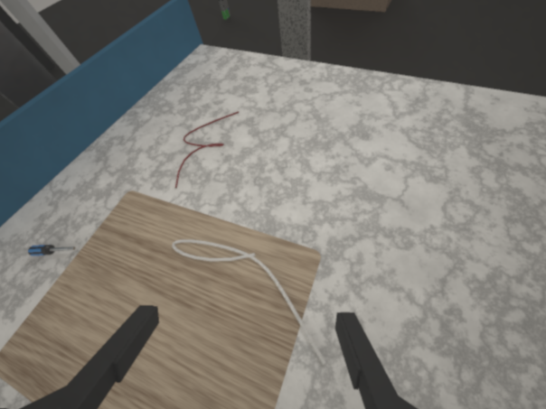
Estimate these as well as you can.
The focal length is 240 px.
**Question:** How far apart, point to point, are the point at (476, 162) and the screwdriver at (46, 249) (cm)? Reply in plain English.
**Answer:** The 3D distance between the point at (476, 162) and the screwdriver at (46, 249) comes to 84.3 centimeters.

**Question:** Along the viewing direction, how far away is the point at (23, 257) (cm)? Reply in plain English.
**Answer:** From the viewpoint of this photo, the point at (23, 257) is 48.0 centimeters away.

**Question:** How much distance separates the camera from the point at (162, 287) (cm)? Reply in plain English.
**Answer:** The distance from the camera to the point at (162, 287) is 41.1 centimeters.

